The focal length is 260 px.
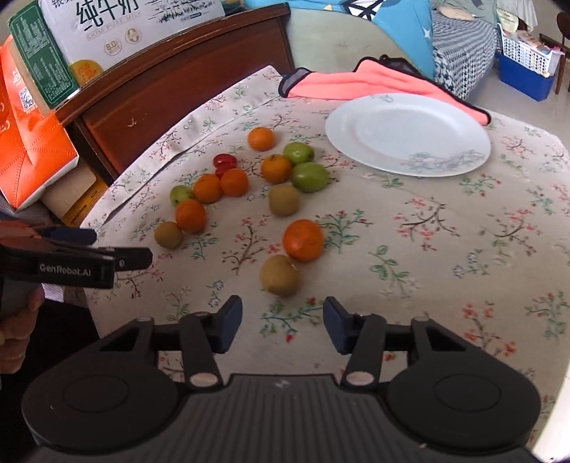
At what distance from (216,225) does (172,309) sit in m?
0.092

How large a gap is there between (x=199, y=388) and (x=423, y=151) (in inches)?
11.43

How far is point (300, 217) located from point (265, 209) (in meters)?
0.037

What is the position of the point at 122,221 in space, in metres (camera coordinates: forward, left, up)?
(0.314, 0.214, 0.024)

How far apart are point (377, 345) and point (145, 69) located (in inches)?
17.26

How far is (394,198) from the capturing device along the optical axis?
0.219m

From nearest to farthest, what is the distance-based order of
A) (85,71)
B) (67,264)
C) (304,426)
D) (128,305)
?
(304,426) < (67,264) < (128,305) < (85,71)

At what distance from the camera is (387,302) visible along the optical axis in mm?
168

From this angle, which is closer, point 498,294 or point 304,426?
point 304,426

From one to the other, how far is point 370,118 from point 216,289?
0.919 ft

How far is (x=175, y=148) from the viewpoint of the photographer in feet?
1.215

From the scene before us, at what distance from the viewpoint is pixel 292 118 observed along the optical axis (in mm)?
359

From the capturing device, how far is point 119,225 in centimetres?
31.0

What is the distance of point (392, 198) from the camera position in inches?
8.64

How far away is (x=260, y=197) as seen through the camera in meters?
0.265

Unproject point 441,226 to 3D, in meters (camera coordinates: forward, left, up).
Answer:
(0.191, -0.133, 0.011)

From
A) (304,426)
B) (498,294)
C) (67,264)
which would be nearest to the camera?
(304,426)

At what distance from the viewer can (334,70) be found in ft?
1.542

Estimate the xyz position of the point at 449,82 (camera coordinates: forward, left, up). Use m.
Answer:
(0.392, -0.347, 0.324)

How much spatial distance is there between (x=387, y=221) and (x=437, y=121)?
195 mm

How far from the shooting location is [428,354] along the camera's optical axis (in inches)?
2.40

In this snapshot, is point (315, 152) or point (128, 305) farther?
point (315, 152)

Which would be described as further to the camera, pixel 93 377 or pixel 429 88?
pixel 429 88
